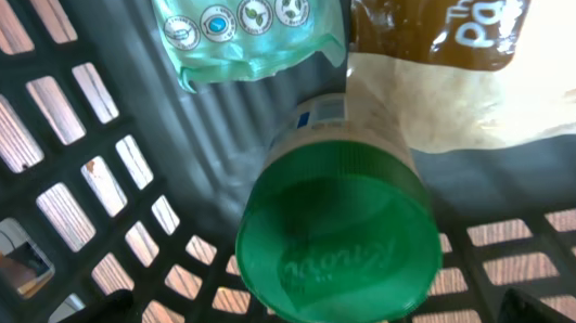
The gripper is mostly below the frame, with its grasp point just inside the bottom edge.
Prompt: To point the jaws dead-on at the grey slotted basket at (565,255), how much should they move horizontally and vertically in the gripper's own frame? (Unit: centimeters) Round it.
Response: Right: 12 centimetres; down: 2 centimetres.

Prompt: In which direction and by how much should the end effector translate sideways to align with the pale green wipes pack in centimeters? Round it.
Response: Left: 2 centimetres.

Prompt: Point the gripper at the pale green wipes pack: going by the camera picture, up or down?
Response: Up.

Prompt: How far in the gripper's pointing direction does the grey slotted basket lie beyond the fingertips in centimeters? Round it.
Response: 5 centimetres.

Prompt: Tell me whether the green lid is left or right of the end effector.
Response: Right.

